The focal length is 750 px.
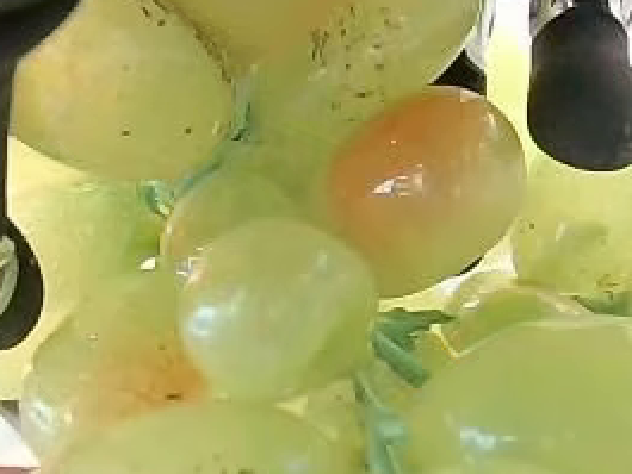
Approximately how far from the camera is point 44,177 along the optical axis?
10.4 centimetres

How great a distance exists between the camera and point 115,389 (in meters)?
0.092

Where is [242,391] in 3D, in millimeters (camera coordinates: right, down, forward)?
(-8, 17, 83)

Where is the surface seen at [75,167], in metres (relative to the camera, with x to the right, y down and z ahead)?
(-0.029, -0.009, 0.096)

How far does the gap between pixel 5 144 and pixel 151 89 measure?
0.053ft

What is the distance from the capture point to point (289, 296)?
0.278 ft

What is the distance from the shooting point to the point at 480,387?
0.078 m

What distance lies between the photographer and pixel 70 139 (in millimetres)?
89

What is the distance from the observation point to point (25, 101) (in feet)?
0.283

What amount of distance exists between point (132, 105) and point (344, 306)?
3.3 centimetres

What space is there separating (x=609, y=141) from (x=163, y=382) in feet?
0.222

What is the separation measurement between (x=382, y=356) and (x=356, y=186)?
0.022m

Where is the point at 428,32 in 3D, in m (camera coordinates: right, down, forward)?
(0.014, -0.026, 0.094)

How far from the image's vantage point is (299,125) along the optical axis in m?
0.097

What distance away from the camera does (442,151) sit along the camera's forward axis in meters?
0.097

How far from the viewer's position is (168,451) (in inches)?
3.08
